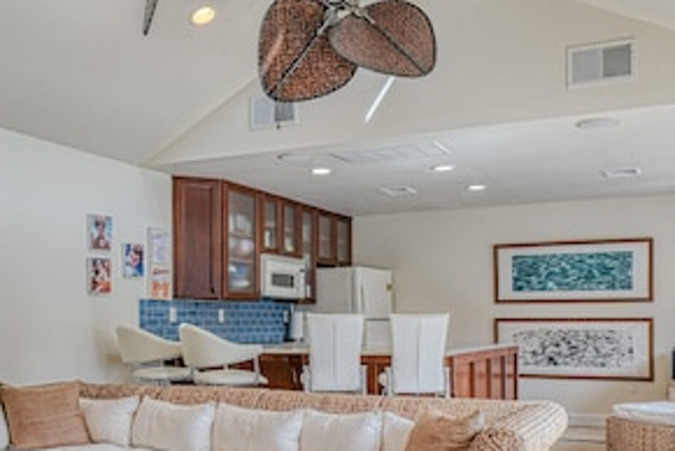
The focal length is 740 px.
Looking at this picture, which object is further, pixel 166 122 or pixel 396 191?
pixel 396 191

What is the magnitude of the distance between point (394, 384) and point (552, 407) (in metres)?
1.43

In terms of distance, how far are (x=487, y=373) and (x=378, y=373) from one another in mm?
1589

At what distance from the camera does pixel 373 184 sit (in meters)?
6.72

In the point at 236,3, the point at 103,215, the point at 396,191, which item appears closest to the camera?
the point at 236,3

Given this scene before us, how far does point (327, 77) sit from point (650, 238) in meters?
5.26

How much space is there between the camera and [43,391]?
13.6 feet

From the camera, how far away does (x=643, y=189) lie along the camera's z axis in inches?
279

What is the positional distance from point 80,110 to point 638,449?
4.75m

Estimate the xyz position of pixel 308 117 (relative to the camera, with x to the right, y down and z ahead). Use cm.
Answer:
(-20, -72, 527)

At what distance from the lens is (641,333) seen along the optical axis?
7.32 meters

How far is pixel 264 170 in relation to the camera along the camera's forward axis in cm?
612

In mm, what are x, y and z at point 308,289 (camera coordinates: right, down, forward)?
(-304, 700, 7825)

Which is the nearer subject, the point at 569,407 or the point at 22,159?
the point at 22,159

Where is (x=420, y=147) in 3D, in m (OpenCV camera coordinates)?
(0.58, -0.52, 5.25)

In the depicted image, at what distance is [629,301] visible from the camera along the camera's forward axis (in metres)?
7.40

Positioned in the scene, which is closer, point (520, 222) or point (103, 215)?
point (103, 215)

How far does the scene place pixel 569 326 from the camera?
7631 mm

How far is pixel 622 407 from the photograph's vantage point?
5.74 metres

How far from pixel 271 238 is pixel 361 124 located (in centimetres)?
236

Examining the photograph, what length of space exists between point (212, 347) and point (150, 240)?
1282mm

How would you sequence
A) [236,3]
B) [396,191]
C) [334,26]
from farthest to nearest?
1. [396,191]
2. [236,3]
3. [334,26]

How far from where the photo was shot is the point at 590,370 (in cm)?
747
